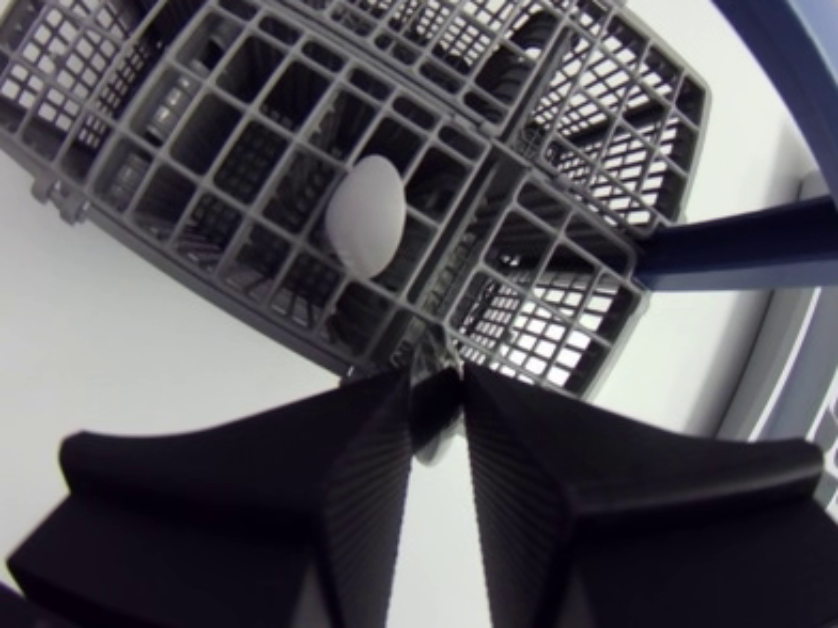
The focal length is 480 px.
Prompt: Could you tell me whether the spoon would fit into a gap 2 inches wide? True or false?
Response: true

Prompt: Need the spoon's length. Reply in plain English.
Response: The estimate for the length of the spoon is 0.9 inches.

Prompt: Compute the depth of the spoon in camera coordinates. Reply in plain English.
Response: The camera sees the spoon at a depth of 3.8 inches.

